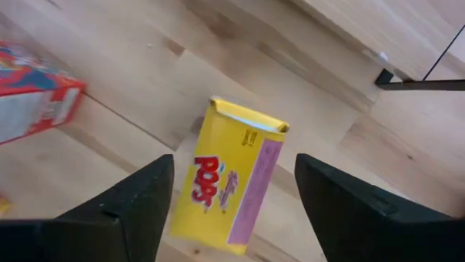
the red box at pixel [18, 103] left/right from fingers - Left: 13.6 cm.
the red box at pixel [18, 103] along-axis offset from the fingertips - 5.4 cm.
